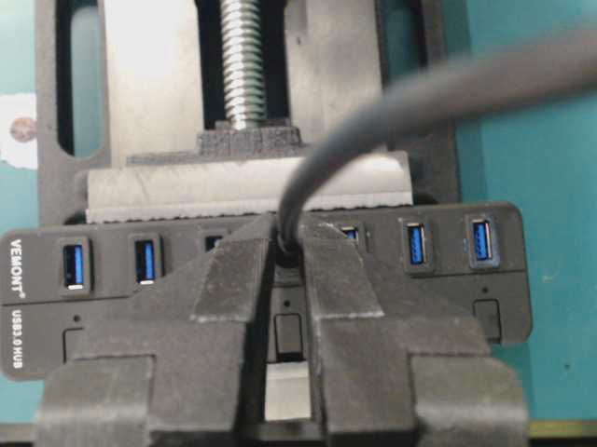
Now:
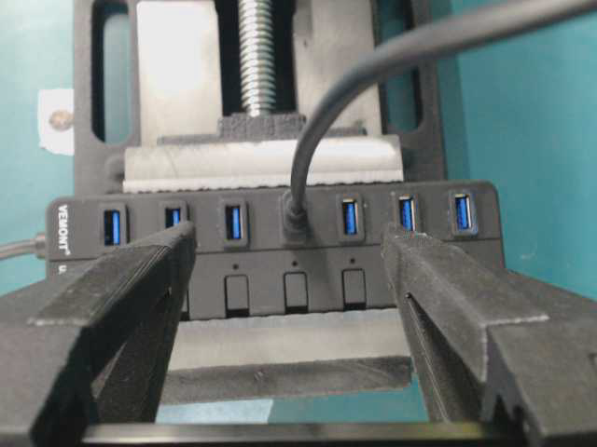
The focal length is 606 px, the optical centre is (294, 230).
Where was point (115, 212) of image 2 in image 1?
[77, 247]
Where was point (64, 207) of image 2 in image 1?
[18, 241]
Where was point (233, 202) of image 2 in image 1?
[215, 232]
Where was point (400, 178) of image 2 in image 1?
[409, 201]
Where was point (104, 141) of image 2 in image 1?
[72, 153]
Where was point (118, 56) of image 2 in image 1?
[88, 55]
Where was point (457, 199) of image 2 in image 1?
[475, 225]
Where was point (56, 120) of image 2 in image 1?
[18, 129]
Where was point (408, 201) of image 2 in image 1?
[417, 228]
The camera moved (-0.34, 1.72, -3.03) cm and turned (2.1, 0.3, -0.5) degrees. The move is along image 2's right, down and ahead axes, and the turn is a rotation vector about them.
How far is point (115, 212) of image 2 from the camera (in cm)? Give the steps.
In image 1: (77, 247)
Lens distortion: small
With the camera's turn undone = (77, 247) rotated by (-2.1, -0.3, 0.5) degrees = (73, 267)
Disparity in y = 267 - 212 = 55 px
Pixels from centre = 267 - 230 = 37 px
Depth = (focal length × move down - pixels from centre × move ahead) / disparity = (606 × 1.72 - 37 × (-3.03)) / 55 = (1042.32 - (-112.11)) / 55 = 1154.43 / 55 = 21.0 cm
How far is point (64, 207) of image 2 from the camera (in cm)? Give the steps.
In image 1: (18, 241)
Lens distortion: small
With the camera's turn undone = (18, 241) rotated by (-2.1, -0.3, 0.5) degrees = (14, 261)
Disparity in y = 261 - 207 = 54 px
Pixels from centre = 261 - 230 = 31 px
Depth = (focal length × move down - pixels from centre × move ahead) / disparity = (606 × 1.72 - 31 × (-3.03)) / 54 = (1042.32 - (-93.93)) / 54 = 1136.25 / 54 = 21.0 cm
